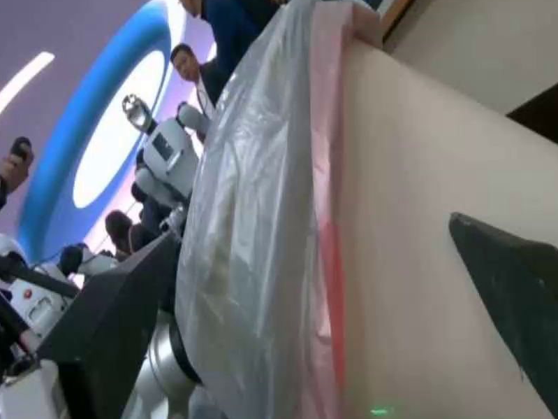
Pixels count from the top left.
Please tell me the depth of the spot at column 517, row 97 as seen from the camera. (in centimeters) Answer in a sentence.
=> From the viewpoint of this photo, the spot at column 517, row 97 is 37.4 centimeters away.
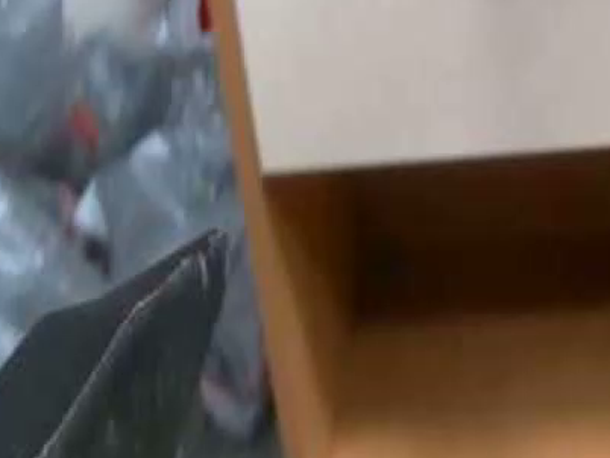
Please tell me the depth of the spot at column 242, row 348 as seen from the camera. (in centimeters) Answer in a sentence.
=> From the viewpoint of this photo, the spot at column 242, row 348 is 71.1 centimeters away.
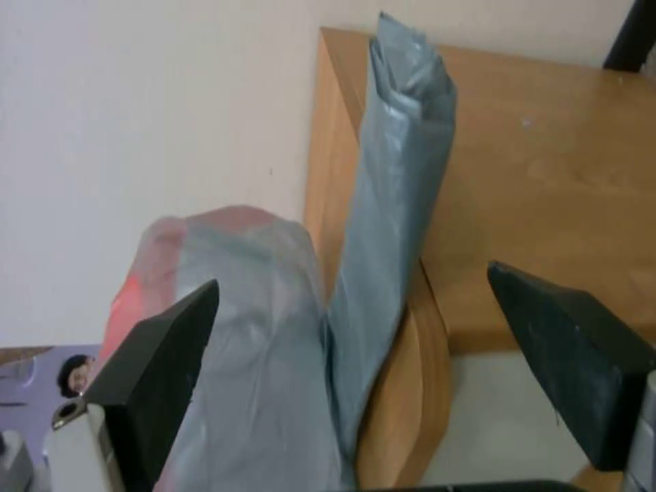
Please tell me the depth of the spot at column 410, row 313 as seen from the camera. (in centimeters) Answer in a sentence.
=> From the viewpoint of this photo, the spot at column 410, row 313 is 14.0 centimeters away.
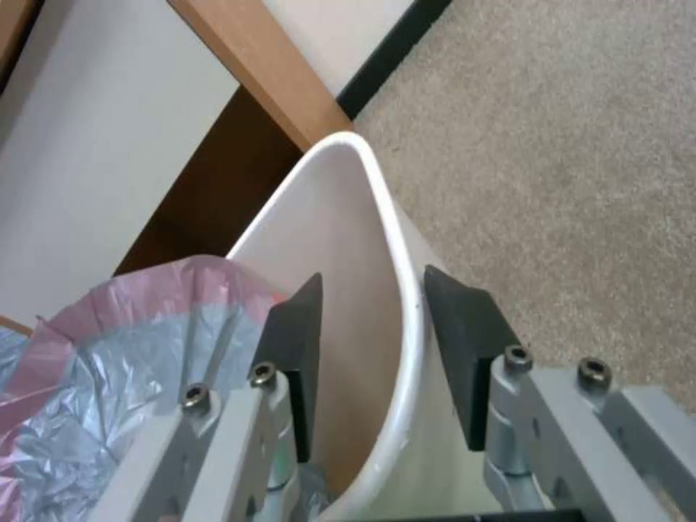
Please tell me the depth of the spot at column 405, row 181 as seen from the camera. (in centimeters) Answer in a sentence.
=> From the viewpoint of this photo, the spot at column 405, row 181 is 59.5 centimeters away.
